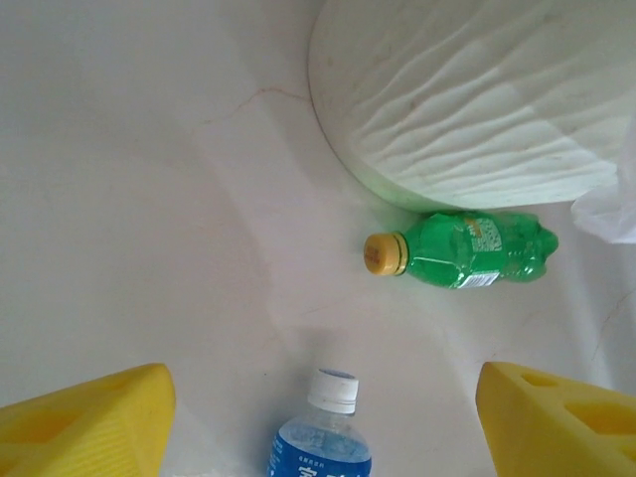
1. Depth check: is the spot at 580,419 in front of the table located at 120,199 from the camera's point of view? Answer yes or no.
Yes.
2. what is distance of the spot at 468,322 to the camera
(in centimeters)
The camera is 34.5 cm from the spot at 468,322.
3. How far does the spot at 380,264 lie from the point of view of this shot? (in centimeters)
That's 27.2 cm.
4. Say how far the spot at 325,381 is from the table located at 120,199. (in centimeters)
approx 17.3 cm
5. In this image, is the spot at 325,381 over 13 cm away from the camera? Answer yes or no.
Yes.
